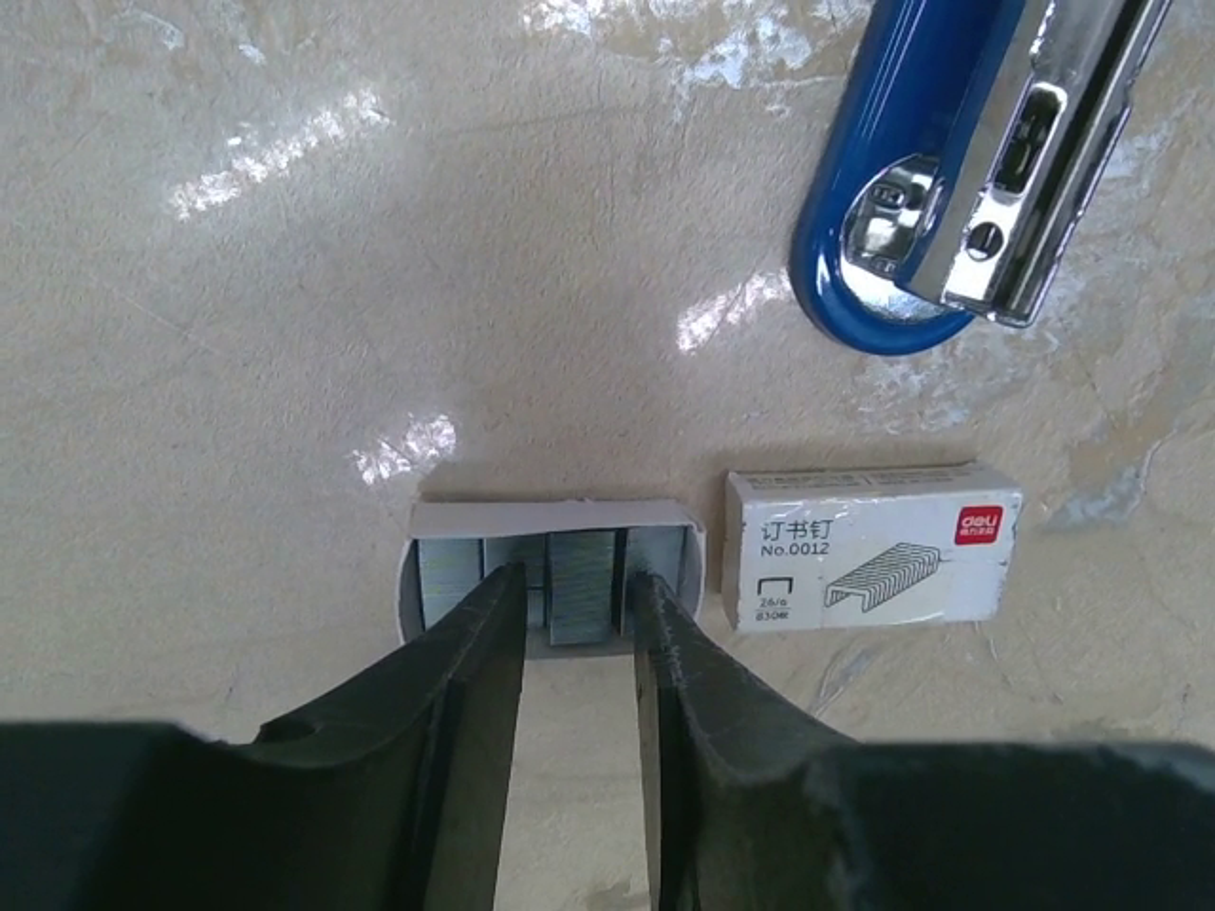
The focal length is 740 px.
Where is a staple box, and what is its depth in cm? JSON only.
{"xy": [904, 545], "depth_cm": 14.2}
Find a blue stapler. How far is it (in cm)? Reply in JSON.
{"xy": [984, 109], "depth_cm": 10.3}
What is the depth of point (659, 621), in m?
0.110
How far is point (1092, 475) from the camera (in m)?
0.157
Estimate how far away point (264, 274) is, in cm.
13.2
